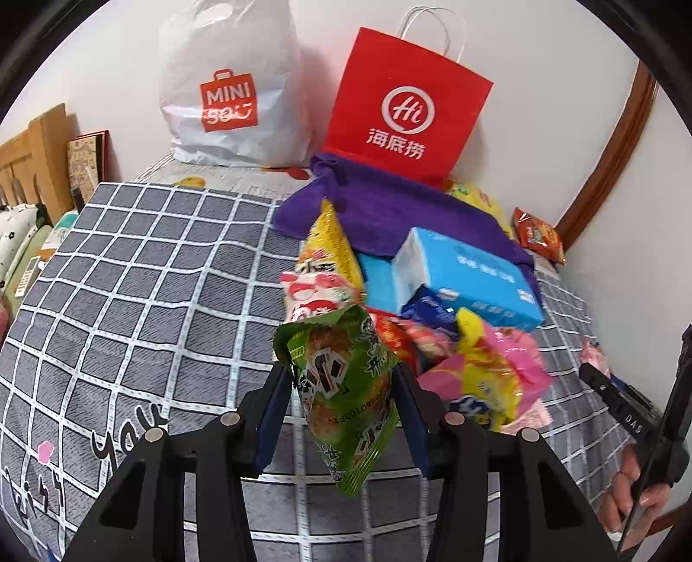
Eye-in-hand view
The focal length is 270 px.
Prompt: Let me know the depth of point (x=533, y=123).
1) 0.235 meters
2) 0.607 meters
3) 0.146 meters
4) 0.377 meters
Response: 4) 0.377 meters

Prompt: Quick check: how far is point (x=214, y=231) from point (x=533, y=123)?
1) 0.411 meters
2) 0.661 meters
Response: 2) 0.661 meters

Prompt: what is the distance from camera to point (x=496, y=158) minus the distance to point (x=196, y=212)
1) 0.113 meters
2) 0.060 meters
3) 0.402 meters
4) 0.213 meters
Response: 4) 0.213 meters

